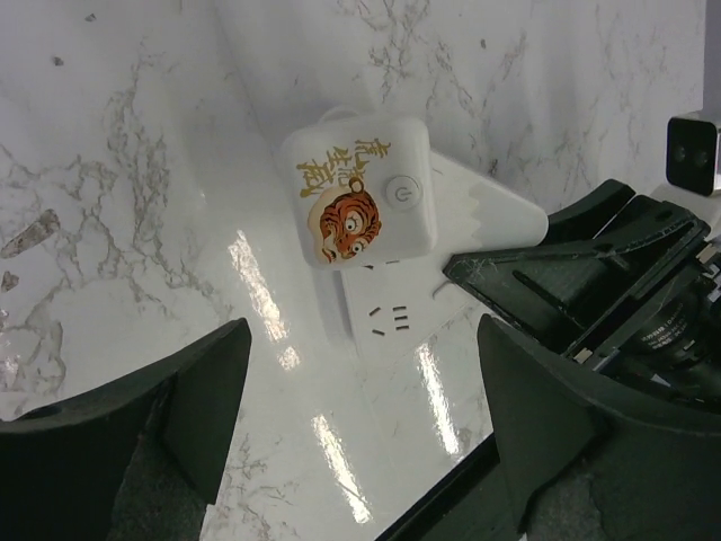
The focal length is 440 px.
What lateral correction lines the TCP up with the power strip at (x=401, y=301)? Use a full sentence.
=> The TCP must translate sideways to align with the power strip, by 2.1cm to the right.
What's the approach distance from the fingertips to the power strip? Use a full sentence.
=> The remaining forward travel before the fingers are even with the power strip is 6.5cm.
